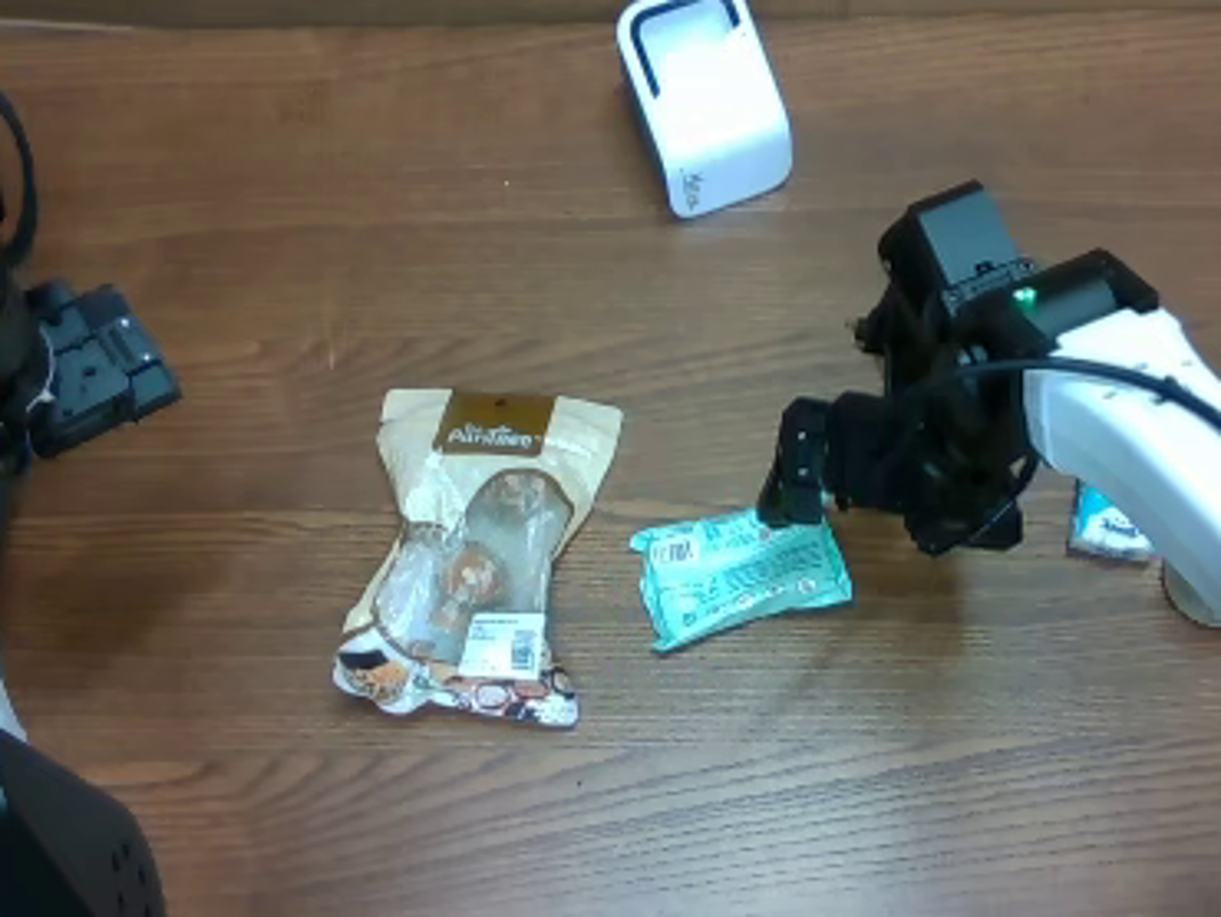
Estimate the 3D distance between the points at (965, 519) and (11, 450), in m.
0.464
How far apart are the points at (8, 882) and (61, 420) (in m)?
0.300
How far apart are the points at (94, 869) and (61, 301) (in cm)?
33.1
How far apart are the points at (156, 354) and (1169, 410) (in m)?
0.466
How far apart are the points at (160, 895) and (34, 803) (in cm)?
9.8
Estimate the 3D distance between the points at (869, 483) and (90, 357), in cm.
38.1
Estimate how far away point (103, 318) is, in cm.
72.6
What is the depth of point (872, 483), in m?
0.781
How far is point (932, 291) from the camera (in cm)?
72.1
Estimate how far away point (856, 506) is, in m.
0.772
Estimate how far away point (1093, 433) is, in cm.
59.2
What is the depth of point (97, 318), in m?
0.725
